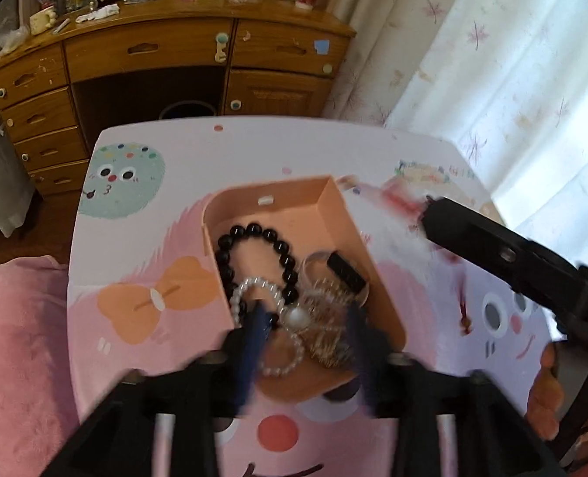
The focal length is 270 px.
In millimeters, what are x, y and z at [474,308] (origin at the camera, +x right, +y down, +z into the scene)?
(233, 91, 284)

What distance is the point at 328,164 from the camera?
343 millimetres

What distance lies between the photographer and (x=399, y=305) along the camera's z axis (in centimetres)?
26.2

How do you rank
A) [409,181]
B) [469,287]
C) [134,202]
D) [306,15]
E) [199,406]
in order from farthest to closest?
[306,15] → [409,181] → [469,287] → [134,202] → [199,406]

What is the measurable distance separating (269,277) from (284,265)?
0.018 m

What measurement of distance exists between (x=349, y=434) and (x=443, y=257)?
246 millimetres

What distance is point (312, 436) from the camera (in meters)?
0.179

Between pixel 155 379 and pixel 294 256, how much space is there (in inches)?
7.66

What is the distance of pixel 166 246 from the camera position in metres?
0.234

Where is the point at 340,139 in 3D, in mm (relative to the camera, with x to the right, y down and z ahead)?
(70, -149, 381)

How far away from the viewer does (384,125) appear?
595 mm

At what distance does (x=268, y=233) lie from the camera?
252 mm

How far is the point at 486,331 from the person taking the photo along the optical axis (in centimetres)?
27.1

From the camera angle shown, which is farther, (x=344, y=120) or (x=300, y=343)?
(x=344, y=120)

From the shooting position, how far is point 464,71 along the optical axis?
40.1 cm

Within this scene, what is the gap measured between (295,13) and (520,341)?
3.068ft

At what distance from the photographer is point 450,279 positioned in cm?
29.8

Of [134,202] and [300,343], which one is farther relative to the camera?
[134,202]

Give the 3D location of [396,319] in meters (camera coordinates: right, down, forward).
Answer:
(0.084, 0.067, 0.204)

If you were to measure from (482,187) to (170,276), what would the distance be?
558mm

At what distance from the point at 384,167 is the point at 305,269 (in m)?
0.217

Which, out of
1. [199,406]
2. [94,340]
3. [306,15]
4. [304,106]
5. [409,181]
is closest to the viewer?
[199,406]

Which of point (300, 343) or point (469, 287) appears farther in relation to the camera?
point (469, 287)
